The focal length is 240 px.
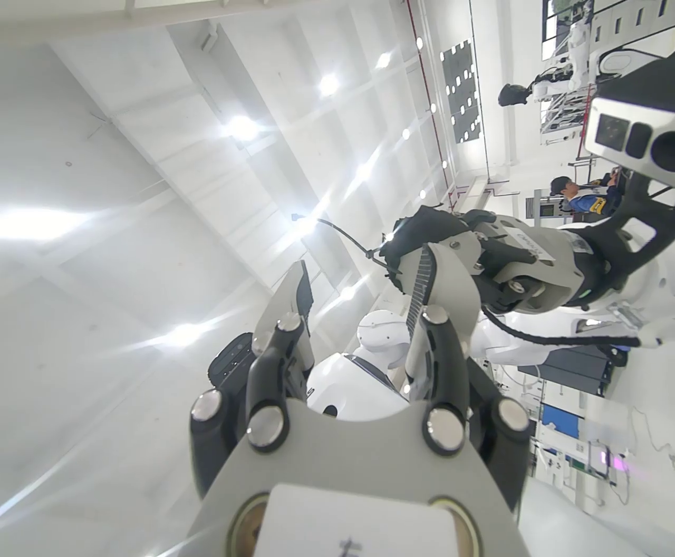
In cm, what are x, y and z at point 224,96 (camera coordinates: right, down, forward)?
(-240.0, -296.7, 424.1)

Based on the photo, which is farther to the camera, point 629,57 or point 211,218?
point 211,218

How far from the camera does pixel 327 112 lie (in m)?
5.099

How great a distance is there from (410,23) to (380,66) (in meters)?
1.582

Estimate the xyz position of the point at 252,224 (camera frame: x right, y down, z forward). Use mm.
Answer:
(-2016, -694, 4496)

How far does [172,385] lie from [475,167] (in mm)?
8858

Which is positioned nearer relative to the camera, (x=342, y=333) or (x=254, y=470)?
(x=254, y=470)

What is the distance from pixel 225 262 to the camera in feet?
13.923

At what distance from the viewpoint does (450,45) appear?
5860 millimetres

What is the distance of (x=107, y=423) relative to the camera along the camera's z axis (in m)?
3.242

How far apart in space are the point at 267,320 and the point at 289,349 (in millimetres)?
19

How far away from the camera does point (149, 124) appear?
11.384ft

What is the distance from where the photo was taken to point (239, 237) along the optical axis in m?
4.370

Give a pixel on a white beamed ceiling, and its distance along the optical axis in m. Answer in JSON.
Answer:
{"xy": [104, 132], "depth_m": 3.274}

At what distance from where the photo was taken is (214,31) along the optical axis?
3945mm

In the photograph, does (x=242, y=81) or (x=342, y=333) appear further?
(x=342, y=333)

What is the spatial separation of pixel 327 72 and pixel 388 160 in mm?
2329

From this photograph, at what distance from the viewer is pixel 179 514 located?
352.7 centimetres
